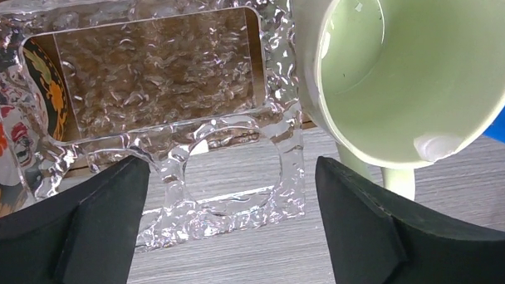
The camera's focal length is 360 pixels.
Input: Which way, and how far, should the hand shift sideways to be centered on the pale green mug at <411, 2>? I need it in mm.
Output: Something like 91 mm right.
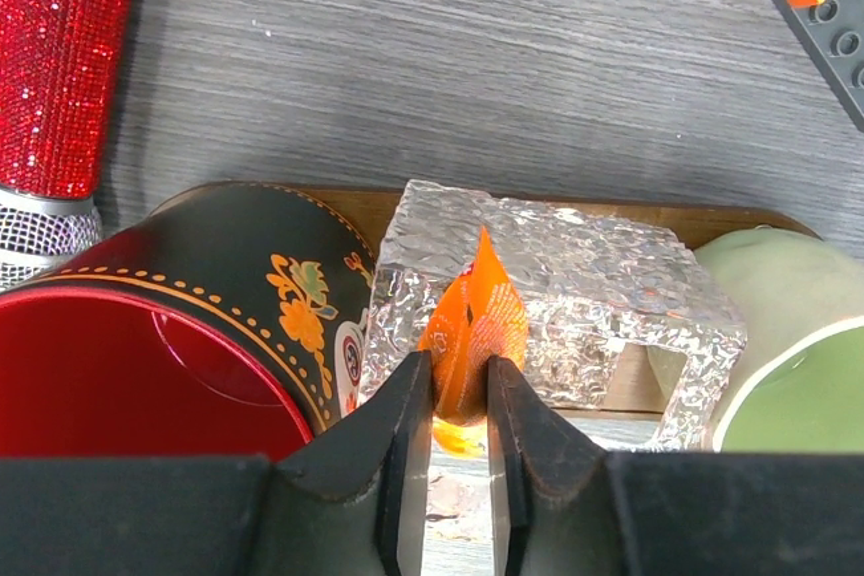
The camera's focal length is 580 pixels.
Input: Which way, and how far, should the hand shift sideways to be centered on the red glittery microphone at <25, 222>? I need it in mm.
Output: Something like 163 mm left.
